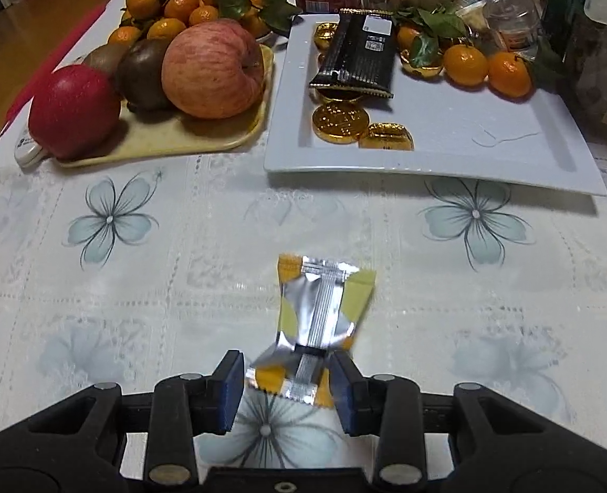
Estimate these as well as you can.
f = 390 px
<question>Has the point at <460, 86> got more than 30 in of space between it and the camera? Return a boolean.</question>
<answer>false</answer>
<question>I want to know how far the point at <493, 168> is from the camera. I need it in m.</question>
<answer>0.232 m</answer>
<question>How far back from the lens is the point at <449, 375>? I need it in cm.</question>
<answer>18.8 cm</answer>
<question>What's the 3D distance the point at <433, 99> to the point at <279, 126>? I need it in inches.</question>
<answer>5.2 in</answer>
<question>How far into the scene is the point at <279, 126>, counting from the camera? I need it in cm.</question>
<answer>26.5 cm</answer>
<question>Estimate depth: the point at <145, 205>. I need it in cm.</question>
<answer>26.3 cm</answer>
